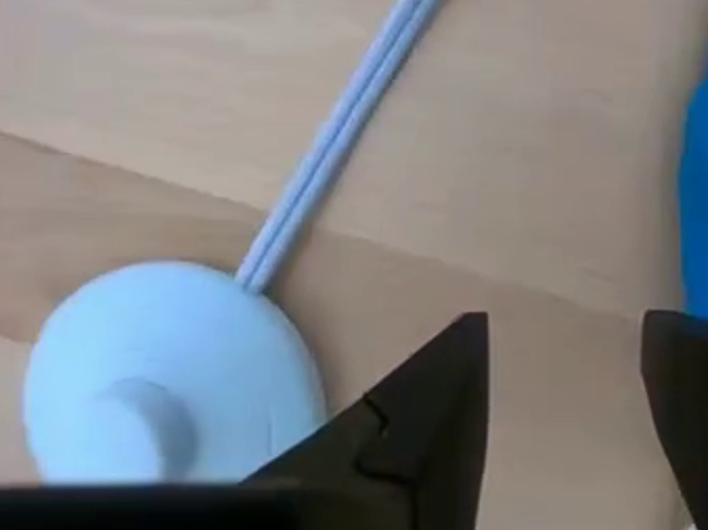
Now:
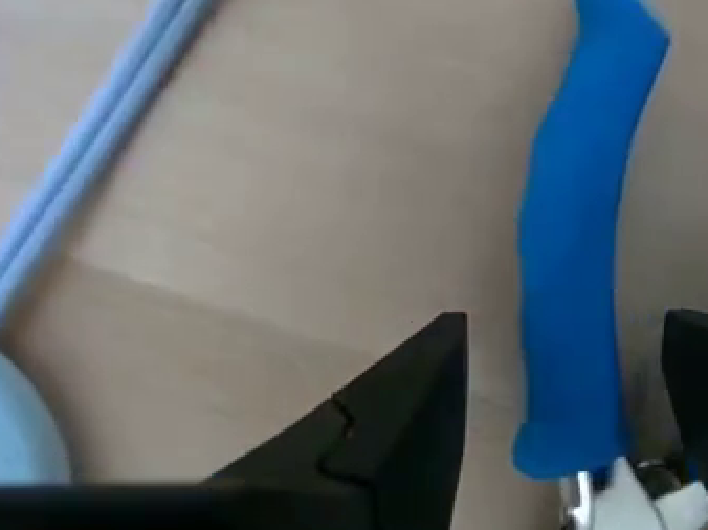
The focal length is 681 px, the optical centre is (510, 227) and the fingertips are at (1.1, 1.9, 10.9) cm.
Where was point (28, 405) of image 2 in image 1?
[295, 337]
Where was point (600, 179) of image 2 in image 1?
out of view
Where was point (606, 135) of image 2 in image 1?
out of view
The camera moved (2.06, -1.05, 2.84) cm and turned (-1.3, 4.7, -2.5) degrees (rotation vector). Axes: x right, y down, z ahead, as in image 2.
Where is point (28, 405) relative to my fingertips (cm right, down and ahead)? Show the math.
In image 1: (295, 337)
Lens distortion: small
Without the rotation = (295, 337) rotated by (1.3, -4.7, 2.5) degrees = (228, 313)
Shift in x = 228 - 28 = 200 px
Pixels from centre = 228 - 510 = -282 px
Depth = (focal length * move right - pixels from centre * move ahead) / shift = (681 * 2.06 - (-282) * 2.84) / 200 = (1402.86 - (-800.88)) / 200 = 2203.74 / 200 = 11.0 cm
Right of the camera = (x - centre x) * depth / focal length = (28 - 510) * 11.0 / 681 = -7.8 cm
Down from the camera = (y - centre y) * depth / focal length = (405 - 227) * 11.0 / 681 = 2.9 cm
Offset = (right, down, depth) - fingertips = (-7.8, 2.9, 11.0) - (1.1, 1.9, 10.9) = (-8.9, 1.0, 0.1) cm
Would the fingertips close on that exact spot? no
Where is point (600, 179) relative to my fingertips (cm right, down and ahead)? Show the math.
In image 1: out of view, so can't triangulate
Depth ~ 9.5 cm
Right of the camera = (x - centre x) * depth / focal length = (600 - 510) * 9.5 / 681 = 1.3 cm
Down from the camera = (y - centre y) * depth / focal length = (179 - 227) * 9.5 / 681 = -0.7 cm
Offset = (right, down, depth) - fingertips = (1.3, -0.7, 9.5) - (1.1, 1.9, 10.9) = (0.2, -2.6, -1.4) cm
Would the fingertips close on that exact spot? no
